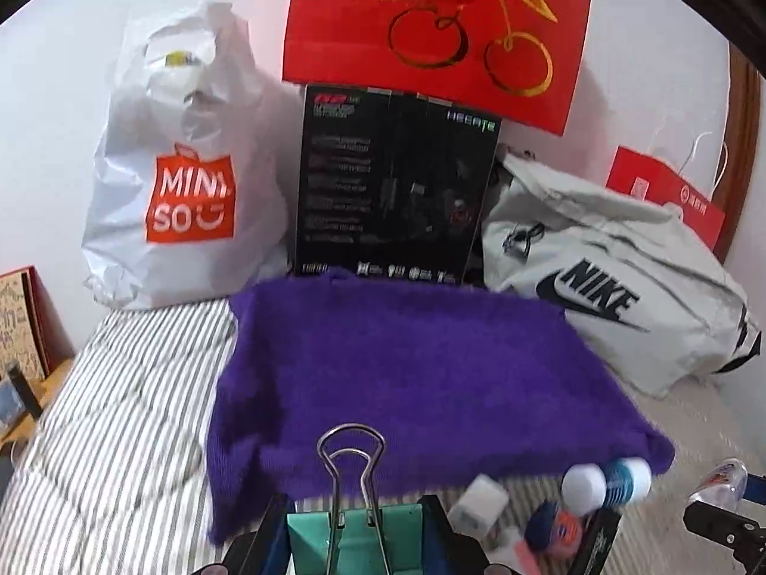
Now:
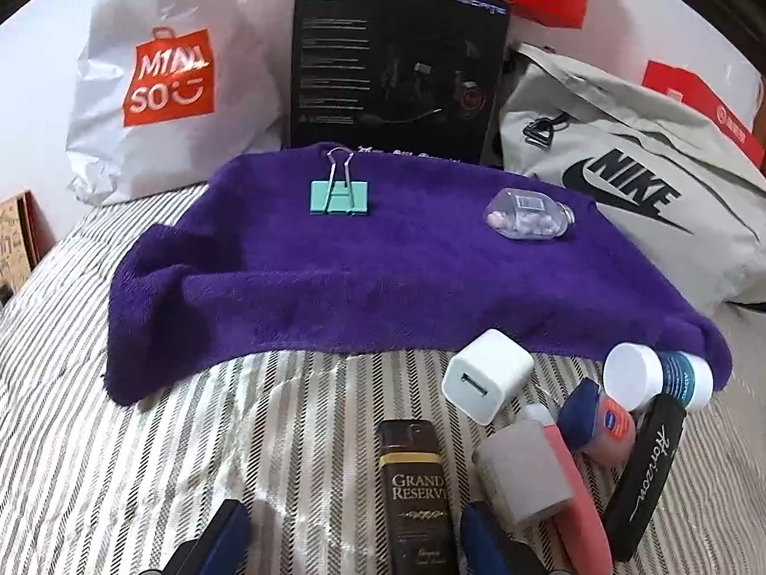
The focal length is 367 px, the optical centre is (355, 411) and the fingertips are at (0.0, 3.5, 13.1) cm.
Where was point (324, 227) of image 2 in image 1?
[344, 369]
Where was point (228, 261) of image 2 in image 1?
[273, 412]
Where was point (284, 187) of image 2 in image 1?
[305, 325]
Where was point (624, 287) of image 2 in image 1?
[584, 401]
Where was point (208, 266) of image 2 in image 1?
[265, 427]
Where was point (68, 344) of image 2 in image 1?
[137, 475]
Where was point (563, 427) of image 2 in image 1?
[529, 538]
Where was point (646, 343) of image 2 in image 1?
[595, 461]
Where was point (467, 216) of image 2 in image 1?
[457, 345]
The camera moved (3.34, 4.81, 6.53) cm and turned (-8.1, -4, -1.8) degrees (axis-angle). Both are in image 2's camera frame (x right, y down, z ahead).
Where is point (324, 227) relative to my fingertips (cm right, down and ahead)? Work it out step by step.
Match in image 1: (344, 369)
Lens distortion: too large to triangulate
Depth ≈ 22.5 cm
Right of the camera ≈ -2.1 cm
Down from the camera ≈ -12.4 cm
From the fingertips = (right, down, depth) - fingertips = (-2.1, -12.4, 22.5) - (0.0, 3.5, 13.1) = (-2.1, -15.9, 9.4) cm
Is that point where the fingertips would close? no
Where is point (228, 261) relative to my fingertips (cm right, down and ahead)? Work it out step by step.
Match in image 1: (273, 412)
Lens distortion: too large to triangulate
Depth ≈ 18.6 cm
Right of the camera ≈ -7.2 cm
Down from the camera ≈ -8.4 cm
From the fingertips = (right, down, depth) - fingertips = (-7.2, -8.4, 18.6) - (0.0, 3.5, 13.1) = (-7.2, -11.9, 5.5) cm
Is that point where the fingertips would close? no
